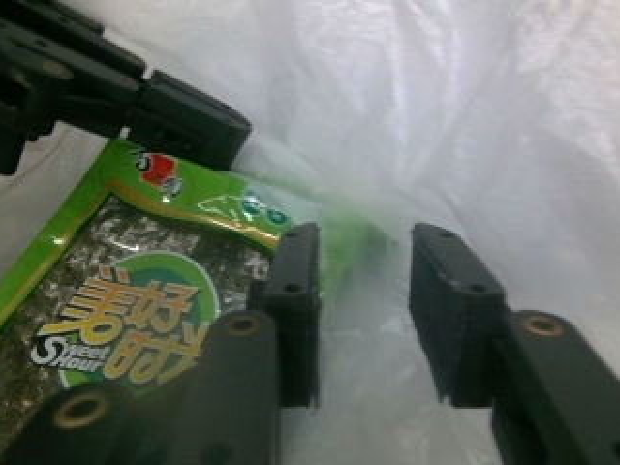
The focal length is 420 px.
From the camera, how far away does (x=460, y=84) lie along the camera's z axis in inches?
6.99

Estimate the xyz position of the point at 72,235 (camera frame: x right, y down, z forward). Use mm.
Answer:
(-87, 1, 157)

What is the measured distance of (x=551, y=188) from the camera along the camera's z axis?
0.16 metres

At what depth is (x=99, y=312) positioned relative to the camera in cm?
14.6

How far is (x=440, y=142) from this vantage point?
172 mm

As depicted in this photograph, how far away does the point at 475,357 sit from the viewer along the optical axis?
2.75 inches

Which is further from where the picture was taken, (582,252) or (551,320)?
(582,252)

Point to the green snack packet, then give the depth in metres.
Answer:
[113,291], 0.148 metres

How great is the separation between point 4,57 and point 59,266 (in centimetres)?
7.0

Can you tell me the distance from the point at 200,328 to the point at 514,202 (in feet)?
0.41

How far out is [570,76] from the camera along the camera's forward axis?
0.550 ft

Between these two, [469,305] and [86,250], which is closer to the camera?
[469,305]

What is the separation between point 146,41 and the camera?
220mm

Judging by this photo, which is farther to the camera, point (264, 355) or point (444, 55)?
point (444, 55)

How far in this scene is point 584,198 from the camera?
5.96 inches

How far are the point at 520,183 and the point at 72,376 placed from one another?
0.566 ft

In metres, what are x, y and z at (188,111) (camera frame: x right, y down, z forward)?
(-0.043, -0.043, 0.152)

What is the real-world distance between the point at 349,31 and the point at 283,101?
4.6cm
